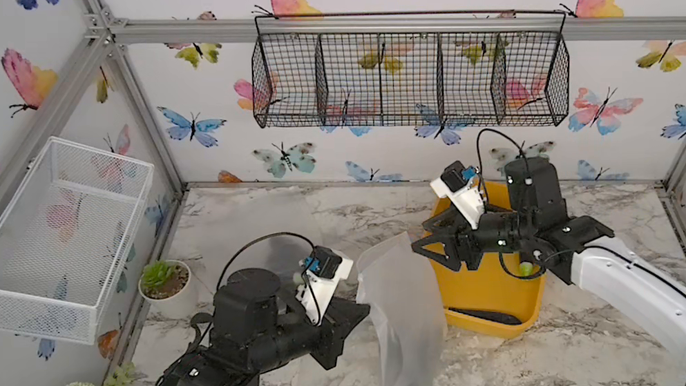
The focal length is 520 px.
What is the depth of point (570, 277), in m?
0.639
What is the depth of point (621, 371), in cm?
94.0
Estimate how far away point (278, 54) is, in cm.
97.3
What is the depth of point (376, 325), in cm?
73.0
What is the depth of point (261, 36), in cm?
94.2
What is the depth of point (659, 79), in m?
1.036
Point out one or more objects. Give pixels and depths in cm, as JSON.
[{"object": "eggplant in tray front", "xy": [497, 317], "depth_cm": 96.1}, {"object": "small white potted succulent", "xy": [162, 284], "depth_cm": 94.7}]
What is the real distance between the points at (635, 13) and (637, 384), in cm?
67.2
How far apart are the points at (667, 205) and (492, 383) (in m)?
0.646
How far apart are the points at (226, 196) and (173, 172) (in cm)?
13.4
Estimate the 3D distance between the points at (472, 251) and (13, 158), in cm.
65.1
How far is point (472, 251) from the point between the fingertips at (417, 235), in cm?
10.7
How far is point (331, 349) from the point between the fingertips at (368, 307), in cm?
11.0
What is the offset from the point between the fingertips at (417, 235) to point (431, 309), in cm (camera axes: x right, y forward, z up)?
2.7, 8.8, -12.8
